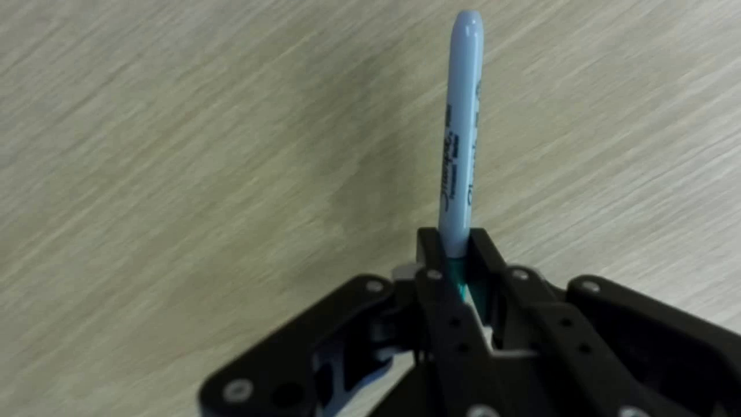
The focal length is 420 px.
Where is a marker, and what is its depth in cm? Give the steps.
Pixel: (461, 128)
Edge pixels: (443, 151), (475, 153)
Size in pixels = sqrt((475 - 443)^2 + (153 - 151)^2) = 32 px
True size ≈ 1.1 cm
Distance = focal length * true size / size in pixels = 420 * 1.1 / 32 = 14.4 cm
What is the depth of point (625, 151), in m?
0.182
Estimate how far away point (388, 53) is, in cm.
15.8
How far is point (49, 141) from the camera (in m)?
0.157
